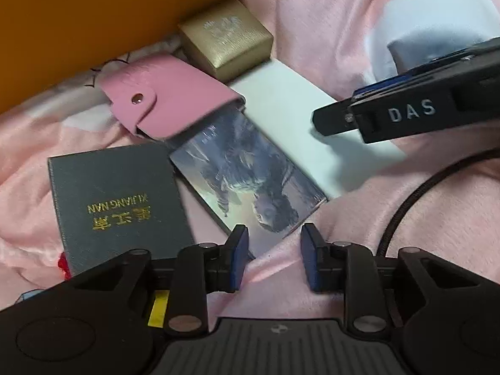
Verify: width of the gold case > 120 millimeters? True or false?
false
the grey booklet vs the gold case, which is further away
the gold case
